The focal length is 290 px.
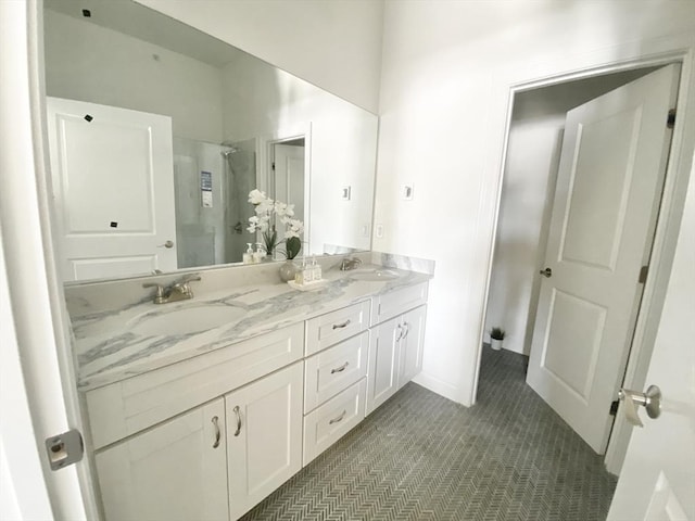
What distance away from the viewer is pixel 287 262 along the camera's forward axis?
1679 mm

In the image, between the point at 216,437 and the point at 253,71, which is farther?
the point at 253,71

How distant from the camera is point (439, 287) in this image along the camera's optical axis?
2.01 meters

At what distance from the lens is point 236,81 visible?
56.1 inches

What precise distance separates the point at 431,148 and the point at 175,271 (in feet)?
5.61

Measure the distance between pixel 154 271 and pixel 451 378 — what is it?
1916 mm

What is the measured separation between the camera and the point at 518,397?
6.79 feet

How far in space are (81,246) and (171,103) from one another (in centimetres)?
71

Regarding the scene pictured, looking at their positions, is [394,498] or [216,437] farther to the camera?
[394,498]

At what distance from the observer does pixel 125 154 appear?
1.16m

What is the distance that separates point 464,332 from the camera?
1921 mm

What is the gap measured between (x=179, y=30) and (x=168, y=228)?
83 cm

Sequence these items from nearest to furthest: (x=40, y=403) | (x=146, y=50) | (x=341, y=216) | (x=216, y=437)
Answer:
(x=40, y=403) → (x=216, y=437) → (x=146, y=50) → (x=341, y=216)

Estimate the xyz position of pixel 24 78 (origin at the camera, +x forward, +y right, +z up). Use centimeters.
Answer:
(34, -39, 22)

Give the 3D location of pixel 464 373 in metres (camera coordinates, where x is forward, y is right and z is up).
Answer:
(1.93, 0.79, -0.77)

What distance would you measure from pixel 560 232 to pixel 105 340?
246cm

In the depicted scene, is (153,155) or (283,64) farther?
(283,64)

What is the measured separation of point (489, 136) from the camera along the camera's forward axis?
5.59ft

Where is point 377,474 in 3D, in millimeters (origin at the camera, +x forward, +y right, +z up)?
(1418, 149, -1067)

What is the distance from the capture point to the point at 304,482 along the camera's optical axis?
4.48 ft

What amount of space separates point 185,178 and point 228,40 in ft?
2.18

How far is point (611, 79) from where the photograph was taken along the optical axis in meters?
2.12

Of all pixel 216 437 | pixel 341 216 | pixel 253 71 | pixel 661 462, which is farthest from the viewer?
pixel 341 216
